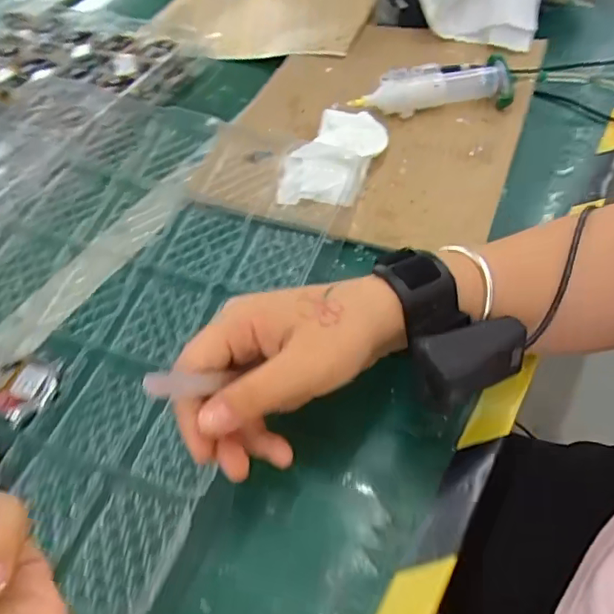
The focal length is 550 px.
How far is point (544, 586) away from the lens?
43.6 cm

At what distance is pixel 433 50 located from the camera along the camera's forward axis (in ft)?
1.878

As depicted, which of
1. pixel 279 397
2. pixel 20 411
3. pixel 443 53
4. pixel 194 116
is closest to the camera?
pixel 279 397

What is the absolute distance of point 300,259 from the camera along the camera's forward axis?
40.7 cm

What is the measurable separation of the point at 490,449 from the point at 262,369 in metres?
0.146

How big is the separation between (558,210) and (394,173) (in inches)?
5.22

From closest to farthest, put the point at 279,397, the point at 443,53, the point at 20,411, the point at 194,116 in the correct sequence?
1. the point at 279,397
2. the point at 20,411
3. the point at 194,116
4. the point at 443,53

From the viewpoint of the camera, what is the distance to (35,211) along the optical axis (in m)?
0.432

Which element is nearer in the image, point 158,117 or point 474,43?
point 158,117

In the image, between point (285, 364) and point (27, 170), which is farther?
point (27, 170)

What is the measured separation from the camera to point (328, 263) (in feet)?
1.365

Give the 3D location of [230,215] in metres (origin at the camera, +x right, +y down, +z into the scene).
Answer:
(-0.061, -0.073, 0.442)

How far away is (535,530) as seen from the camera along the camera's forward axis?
18.07 inches

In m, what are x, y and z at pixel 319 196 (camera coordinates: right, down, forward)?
(0.010, -0.088, 0.441)

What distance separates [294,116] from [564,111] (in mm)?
249

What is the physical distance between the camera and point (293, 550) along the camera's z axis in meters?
0.290

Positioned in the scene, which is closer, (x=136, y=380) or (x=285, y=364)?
(x=285, y=364)

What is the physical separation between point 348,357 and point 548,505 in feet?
1.011

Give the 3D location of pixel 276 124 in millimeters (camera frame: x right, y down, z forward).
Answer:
(-28, -169, 513)

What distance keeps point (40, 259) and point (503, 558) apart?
0.434m

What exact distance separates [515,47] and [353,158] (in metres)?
0.245

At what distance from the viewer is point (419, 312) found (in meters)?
0.292

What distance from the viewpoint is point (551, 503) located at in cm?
46.8
